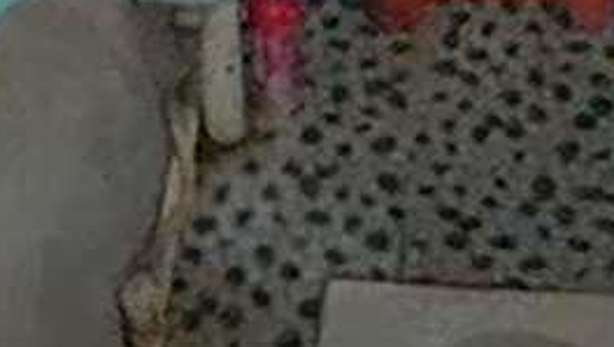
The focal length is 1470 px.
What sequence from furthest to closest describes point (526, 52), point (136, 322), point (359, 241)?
point (526, 52), point (359, 241), point (136, 322)

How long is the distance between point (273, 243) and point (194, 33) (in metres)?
0.266

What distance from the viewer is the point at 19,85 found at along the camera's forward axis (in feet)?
5.543

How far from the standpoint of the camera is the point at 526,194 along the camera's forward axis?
6.116ft

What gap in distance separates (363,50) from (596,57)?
0.320 meters

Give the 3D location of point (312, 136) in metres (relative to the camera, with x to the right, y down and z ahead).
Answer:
(0.008, -0.048, 1.913)

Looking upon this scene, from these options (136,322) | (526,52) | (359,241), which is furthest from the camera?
(526,52)

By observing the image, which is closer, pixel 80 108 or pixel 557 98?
pixel 80 108

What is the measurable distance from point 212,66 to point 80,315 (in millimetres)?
357

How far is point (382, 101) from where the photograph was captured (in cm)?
196.5

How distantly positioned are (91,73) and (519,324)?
579 mm

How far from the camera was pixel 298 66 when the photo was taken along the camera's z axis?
1.925 meters

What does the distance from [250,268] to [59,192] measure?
0.253 meters

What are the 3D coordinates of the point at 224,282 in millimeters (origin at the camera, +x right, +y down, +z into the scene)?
(-96, 128, 1724)

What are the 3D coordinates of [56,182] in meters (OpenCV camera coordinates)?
(-0.300, 0.011, 1.778)

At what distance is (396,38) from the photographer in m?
2.024

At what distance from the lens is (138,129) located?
1766 millimetres

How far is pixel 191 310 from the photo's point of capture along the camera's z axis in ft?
5.601

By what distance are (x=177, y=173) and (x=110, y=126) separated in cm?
11.0

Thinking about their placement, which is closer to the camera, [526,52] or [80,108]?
[80,108]

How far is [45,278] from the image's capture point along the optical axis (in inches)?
71.87

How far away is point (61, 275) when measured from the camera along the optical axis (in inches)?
72.12
